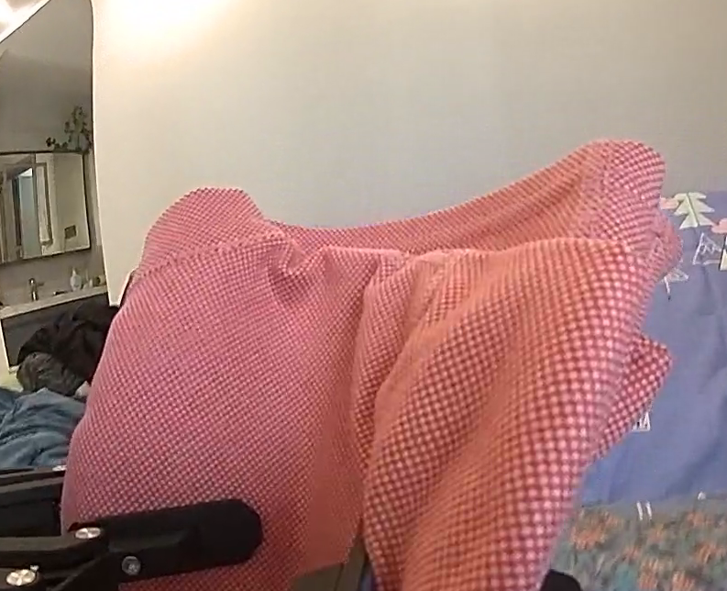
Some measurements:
1. Please report the distance between the lens and the pink garment near 462,395. Give it in cm.
About 9.3cm
2. Compute the norm of the vector from point 281,277 to the folded floral garment near 655,551. Give it in cm.
About 41.5cm
3. how far apart point 73,587 and the pink garment near 462,395
Give it in cm.
About 9.8cm
4. Quick one: depth of the folded floral garment near 655,551? Give it in cm.
About 39.9cm
5. Calculate the distance from point 693,101 to point 699,65. Give it in cm.
About 10.6cm
6. distance camera point 358,84
Give it in cm.
About 156.3cm
